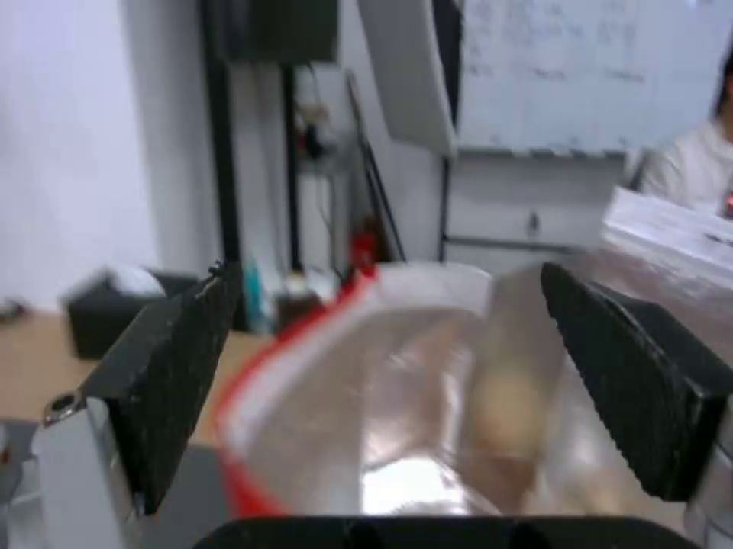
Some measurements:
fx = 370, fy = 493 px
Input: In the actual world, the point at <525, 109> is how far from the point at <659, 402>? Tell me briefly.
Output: Close to 9.5 ft.
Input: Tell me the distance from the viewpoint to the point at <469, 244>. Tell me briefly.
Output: The depth is 10.0 ft.
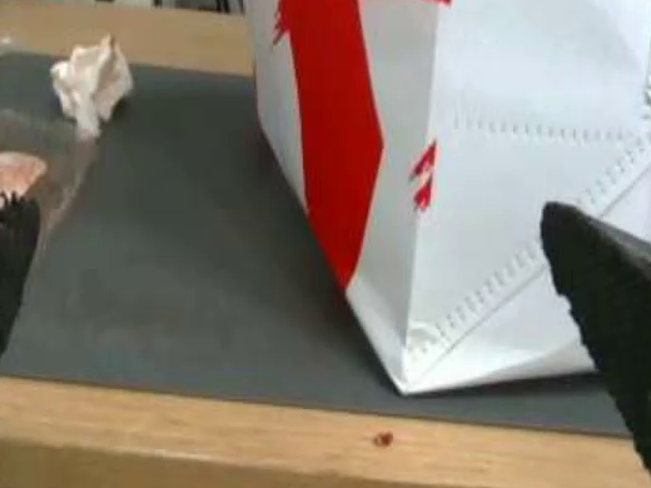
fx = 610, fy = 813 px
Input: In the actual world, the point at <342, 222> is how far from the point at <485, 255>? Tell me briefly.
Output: Close to 0.2 ft.
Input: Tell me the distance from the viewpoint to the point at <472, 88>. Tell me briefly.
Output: The depth is 0.9 ft.
